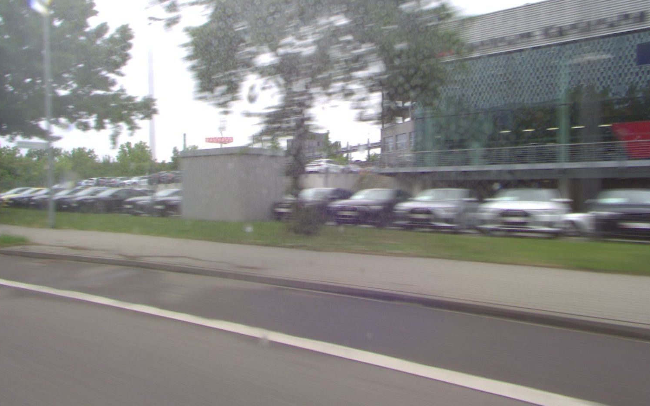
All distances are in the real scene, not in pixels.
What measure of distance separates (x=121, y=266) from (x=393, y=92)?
6.87 meters

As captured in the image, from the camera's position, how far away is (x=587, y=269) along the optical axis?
688 cm

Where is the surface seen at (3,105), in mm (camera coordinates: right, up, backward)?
(-14253, 4150, -18822)

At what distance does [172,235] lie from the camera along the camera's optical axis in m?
12.7

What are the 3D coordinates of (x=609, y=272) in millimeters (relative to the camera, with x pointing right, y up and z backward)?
(4461, -1054, -6686)

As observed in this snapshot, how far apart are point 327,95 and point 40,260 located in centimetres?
824

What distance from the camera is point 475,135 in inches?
3074

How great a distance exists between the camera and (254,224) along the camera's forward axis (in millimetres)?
13659

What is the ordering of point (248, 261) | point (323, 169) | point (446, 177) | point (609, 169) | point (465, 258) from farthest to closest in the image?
point (323, 169)
point (446, 177)
point (609, 169)
point (248, 261)
point (465, 258)

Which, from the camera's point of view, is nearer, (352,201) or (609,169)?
(352,201)

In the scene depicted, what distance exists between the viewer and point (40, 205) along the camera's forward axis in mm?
25862

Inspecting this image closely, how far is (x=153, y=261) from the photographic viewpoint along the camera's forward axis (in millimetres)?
8904

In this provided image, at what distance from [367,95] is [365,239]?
4149mm

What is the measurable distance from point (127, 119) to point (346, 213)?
15305 millimetres

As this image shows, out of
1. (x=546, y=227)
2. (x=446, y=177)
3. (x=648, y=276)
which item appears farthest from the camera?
(x=446, y=177)

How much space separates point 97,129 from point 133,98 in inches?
185

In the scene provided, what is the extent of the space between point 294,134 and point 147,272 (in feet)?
17.0

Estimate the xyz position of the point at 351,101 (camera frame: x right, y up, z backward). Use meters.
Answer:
(0.79, 2.87, -12.43)

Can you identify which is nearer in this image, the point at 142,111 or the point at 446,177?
the point at 142,111

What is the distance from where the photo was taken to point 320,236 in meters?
11.0

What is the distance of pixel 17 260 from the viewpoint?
32.0ft

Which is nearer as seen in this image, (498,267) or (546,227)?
(498,267)

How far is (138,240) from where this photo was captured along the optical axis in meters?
11.8
